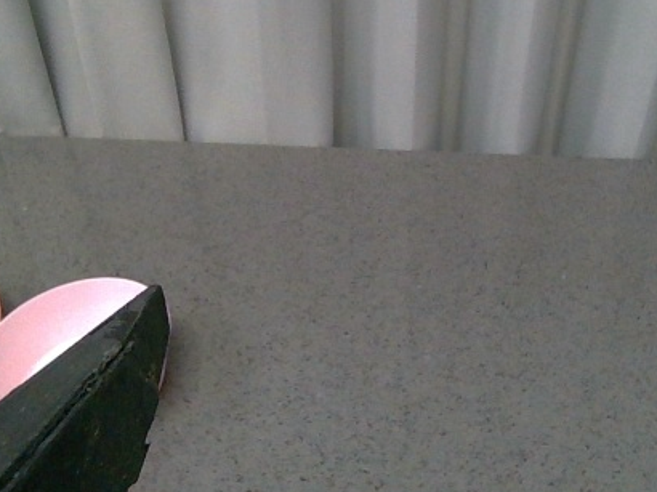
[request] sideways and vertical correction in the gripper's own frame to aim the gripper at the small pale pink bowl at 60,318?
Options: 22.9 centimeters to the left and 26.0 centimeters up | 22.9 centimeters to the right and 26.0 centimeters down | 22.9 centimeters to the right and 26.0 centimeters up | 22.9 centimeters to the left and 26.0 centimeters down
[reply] 22.9 centimeters to the left and 26.0 centimeters down
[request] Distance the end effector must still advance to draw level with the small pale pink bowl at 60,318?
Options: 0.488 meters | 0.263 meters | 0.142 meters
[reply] 0.263 meters
